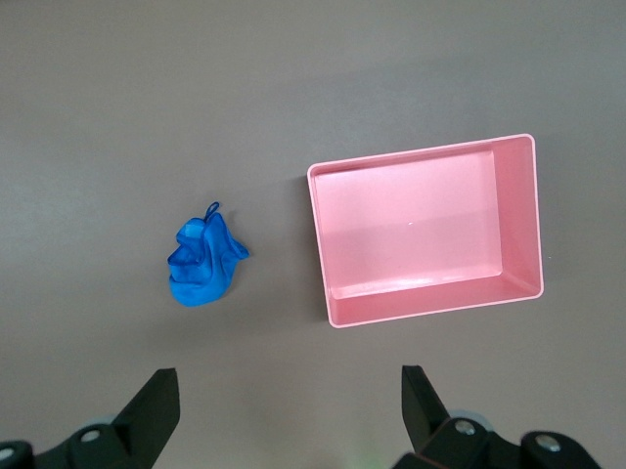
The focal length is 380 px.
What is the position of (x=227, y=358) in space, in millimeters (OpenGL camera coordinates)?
(-155, -215, -666)

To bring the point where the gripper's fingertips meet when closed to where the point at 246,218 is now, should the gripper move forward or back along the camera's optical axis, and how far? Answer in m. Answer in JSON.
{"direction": "forward", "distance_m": 0.464}

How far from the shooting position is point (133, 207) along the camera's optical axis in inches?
24.55

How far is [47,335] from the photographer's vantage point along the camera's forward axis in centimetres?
65.5

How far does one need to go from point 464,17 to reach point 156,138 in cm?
51.9

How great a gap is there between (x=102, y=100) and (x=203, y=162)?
186 mm

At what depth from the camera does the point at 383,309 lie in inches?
23.44

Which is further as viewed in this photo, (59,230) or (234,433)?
(234,433)

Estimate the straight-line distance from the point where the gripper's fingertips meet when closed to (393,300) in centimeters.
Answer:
47.9

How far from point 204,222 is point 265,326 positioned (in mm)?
207

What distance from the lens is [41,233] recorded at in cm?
62.7

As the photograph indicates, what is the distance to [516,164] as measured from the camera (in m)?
0.560

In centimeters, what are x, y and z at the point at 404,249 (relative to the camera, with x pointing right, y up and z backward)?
(15.0, -2.3, -63.7)

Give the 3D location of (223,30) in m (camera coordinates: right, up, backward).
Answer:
(-0.142, 0.318, -0.581)

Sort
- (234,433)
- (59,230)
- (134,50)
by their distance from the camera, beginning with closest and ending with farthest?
1. (134,50)
2. (59,230)
3. (234,433)

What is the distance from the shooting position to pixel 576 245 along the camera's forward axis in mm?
638

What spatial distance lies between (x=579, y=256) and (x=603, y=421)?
1.052ft

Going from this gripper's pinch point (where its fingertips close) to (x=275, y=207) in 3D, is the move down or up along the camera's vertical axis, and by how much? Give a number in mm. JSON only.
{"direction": "up", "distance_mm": 107}

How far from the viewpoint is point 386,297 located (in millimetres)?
631

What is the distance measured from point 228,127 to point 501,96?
1.438 feet

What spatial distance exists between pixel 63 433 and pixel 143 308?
288 mm

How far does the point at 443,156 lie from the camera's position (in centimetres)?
60.8

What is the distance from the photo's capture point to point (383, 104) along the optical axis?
60.0 centimetres

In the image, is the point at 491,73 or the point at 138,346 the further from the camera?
the point at 138,346

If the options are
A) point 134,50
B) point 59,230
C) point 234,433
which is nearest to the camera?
point 134,50

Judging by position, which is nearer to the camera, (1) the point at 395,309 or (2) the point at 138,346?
(1) the point at 395,309

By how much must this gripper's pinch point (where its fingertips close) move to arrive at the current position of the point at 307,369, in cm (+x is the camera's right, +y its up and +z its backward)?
(-0.3, -17.8, -50.6)
